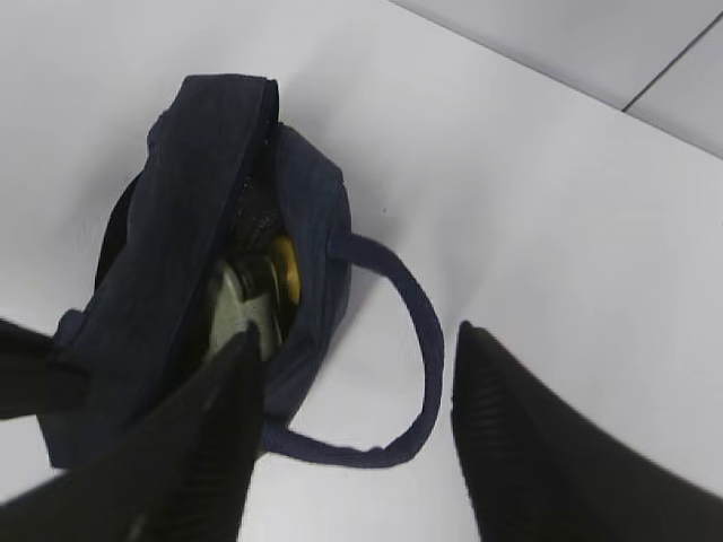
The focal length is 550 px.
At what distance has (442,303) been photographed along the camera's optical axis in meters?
0.458

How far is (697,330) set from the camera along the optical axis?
1.483ft

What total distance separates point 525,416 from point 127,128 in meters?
0.493

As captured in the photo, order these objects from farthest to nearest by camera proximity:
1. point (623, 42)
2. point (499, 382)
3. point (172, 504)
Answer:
point (623, 42), point (499, 382), point (172, 504)

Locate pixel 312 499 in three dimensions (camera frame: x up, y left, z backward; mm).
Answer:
(-190, 39, -424)

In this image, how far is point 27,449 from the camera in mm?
433

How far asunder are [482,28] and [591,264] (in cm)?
23.4

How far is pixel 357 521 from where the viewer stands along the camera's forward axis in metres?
0.420

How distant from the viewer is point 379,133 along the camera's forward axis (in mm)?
497

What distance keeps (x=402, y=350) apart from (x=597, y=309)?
16.3cm

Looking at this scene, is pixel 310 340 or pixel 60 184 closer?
pixel 310 340

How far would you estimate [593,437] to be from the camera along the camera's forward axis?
7.9 cm

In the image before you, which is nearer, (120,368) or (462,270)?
(120,368)

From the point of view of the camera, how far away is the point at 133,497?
0.064 meters

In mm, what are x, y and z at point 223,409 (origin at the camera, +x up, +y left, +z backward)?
(-26, 23, -89)

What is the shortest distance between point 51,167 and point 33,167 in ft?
0.052

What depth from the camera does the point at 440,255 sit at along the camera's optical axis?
1.533 ft
